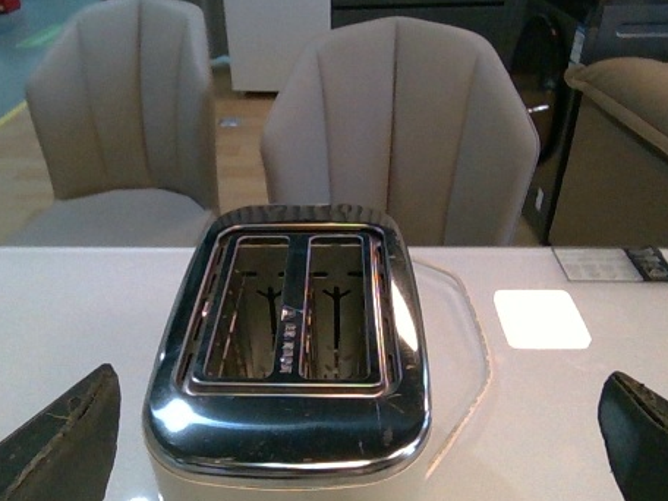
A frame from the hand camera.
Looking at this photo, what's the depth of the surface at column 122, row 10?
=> roughly 1.367 metres
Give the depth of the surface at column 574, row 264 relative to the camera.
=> roughly 0.735 metres
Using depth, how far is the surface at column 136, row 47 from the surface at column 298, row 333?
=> roughly 1.236 metres
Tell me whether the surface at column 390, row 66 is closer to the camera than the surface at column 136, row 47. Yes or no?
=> yes
